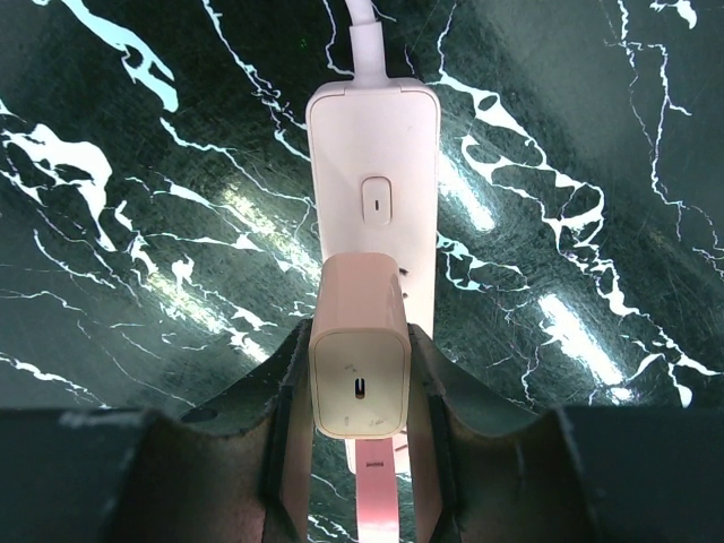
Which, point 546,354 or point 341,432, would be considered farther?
point 546,354

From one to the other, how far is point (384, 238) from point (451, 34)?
0.07 meters

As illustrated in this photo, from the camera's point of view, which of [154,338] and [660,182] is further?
[154,338]

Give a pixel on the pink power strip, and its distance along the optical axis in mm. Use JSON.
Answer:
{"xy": [373, 147], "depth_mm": 147}

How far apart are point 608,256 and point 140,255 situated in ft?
0.70

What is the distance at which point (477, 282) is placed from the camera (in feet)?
0.69

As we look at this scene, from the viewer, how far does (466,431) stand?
6.1 cm

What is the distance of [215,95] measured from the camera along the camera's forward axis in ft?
0.54

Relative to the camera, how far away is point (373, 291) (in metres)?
0.14

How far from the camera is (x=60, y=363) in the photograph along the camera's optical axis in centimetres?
23.5

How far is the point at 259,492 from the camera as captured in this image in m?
0.07

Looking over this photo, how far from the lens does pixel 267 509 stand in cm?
7.2

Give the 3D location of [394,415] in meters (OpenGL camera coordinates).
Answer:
(0.008, -0.041, -0.130)

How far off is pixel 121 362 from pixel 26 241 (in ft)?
0.25

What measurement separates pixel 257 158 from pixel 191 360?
0.390ft

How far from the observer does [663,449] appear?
0.03 meters

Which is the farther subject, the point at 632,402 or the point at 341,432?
the point at 632,402

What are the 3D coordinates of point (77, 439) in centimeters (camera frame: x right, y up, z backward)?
(-2.2, -1.2, -3.3)
